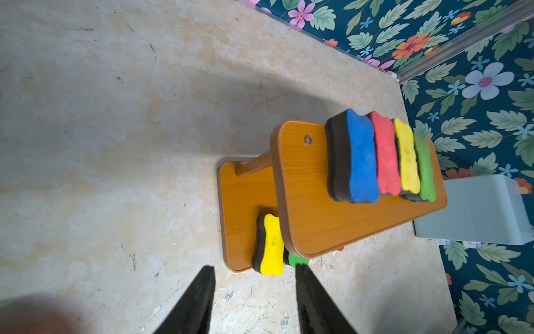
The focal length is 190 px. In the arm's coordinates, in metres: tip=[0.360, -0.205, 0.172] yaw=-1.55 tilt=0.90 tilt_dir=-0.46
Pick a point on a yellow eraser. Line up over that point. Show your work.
Yellow eraser: pixel (272, 245)
Going straight down, the gripper lands at: (193, 247)
Error right in the picture ≈ 0.094 m
Error up in the picture ≈ 0.001 m
Picture right, in the arm's axes = (cos(yaw), sin(yaw)) = (cos(-1.55), sin(-1.55)) = (0.021, -1.000)
Picture up, in the arm's axes = (-sin(yaw), cos(yaw)) = (1.000, 0.021)
Move = error right * picture right + error up * picture up = 0.094 * (0.021, -1.000) + 0.001 * (1.000, 0.021) = (0.003, -0.094) m
Target = tip + move = (0.360, -0.205) + (0.003, -0.094) = (0.363, -0.299) m
Distance to move = sqrt(0.003^2 + (-0.094)^2) = 0.094 m
Lined up to begin with (within 0.02 m)? 0.094 >= 0.02, so no
